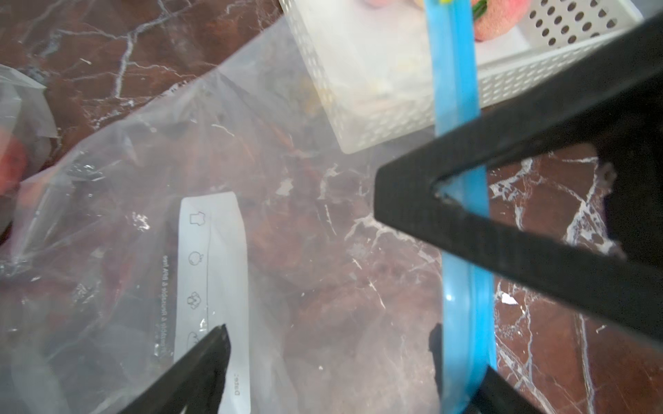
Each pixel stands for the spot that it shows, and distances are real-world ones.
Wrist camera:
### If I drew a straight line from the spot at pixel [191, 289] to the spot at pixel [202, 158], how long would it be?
12.0 cm

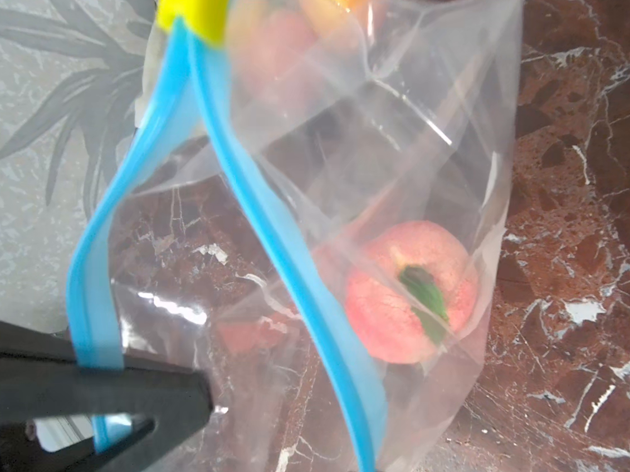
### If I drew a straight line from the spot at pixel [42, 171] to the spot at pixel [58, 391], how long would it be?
52.3 cm

